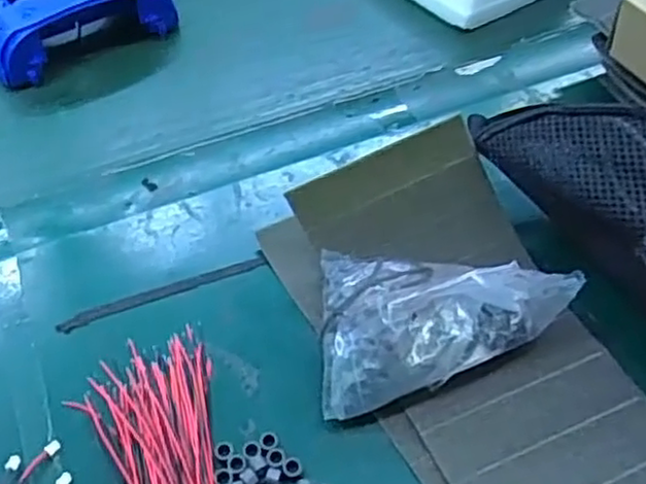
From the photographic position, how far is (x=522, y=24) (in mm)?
653

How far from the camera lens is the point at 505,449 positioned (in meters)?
0.406

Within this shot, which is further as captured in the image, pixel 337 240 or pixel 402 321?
pixel 337 240

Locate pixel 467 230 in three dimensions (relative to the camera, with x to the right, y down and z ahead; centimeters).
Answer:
(9.1, -0.9, 47.5)

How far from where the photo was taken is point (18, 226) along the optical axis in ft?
1.654

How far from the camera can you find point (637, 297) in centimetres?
44.0

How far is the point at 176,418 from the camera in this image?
16.06 inches

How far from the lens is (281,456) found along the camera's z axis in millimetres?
396

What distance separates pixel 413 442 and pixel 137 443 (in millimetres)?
149

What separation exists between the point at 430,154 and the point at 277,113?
0.166 metres

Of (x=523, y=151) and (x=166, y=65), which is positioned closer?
(x=523, y=151)

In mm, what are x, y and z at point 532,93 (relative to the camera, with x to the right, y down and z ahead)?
(168, -122, 595)

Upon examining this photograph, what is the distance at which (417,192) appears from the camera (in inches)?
18.59

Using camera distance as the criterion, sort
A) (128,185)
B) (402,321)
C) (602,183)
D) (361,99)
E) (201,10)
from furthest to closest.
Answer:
1. (201,10)
2. (361,99)
3. (128,185)
4. (602,183)
5. (402,321)

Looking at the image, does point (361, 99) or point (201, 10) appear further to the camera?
point (201, 10)

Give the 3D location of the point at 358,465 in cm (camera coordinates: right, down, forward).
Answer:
(1.7, 11.6, 39.8)

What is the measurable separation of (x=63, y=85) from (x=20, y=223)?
0.532 ft

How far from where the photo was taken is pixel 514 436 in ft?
1.346

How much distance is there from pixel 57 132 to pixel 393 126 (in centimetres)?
27.3

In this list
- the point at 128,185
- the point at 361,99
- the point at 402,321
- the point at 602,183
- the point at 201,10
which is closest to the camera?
the point at 402,321

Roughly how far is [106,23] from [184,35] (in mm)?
75

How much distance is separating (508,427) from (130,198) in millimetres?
296

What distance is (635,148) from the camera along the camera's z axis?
0.430 m
